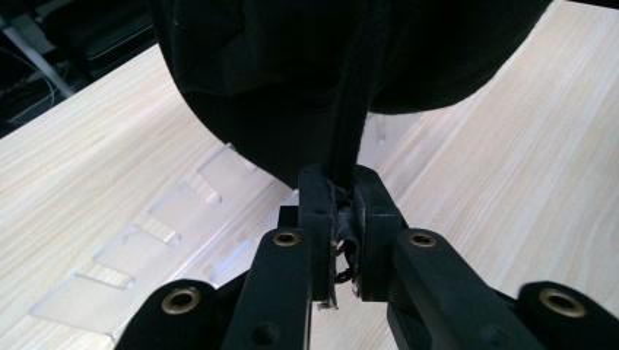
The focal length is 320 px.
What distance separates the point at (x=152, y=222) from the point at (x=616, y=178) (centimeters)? 33.9cm.
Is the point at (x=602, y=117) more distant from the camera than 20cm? Yes.
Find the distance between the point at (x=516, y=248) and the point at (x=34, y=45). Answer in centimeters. 156.5cm.
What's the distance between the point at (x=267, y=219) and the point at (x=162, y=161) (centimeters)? 13.9cm.
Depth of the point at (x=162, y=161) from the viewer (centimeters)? 31.8cm.
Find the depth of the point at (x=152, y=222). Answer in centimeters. 20.6cm.
